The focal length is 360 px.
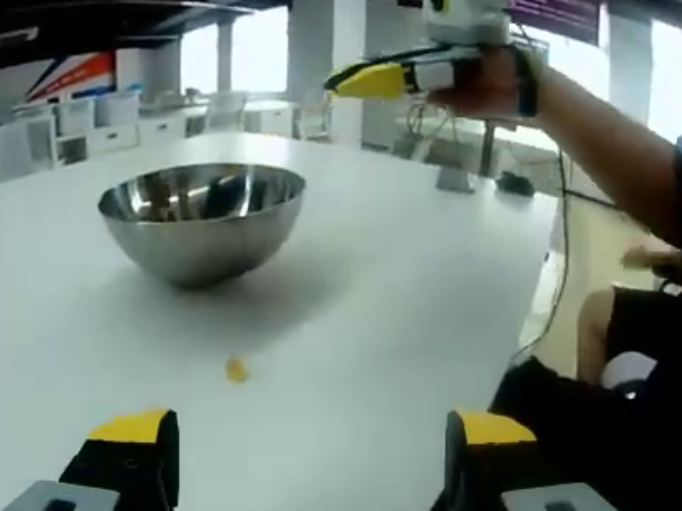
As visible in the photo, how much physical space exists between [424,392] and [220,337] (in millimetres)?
155

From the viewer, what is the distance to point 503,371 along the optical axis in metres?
0.24

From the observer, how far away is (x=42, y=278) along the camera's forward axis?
291mm

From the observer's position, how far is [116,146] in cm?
197.1

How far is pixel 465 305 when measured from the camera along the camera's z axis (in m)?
0.32

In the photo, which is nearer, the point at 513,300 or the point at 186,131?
the point at 513,300

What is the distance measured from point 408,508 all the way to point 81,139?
253.2cm

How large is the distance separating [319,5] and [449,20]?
4501mm

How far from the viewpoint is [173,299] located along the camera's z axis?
29.4 cm

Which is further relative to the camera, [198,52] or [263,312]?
[198,52]

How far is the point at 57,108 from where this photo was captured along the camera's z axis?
157.5 cm

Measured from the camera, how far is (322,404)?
0.680ft

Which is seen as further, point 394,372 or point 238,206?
point 238,206

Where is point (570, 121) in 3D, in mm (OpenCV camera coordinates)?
(228, -127, 276)

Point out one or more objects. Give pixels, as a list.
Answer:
- stainless steel bowl (206,218)

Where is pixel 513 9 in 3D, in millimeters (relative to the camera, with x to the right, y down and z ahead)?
(496, -667, 720)

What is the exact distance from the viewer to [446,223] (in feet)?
1.68

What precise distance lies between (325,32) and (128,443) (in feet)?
15.26
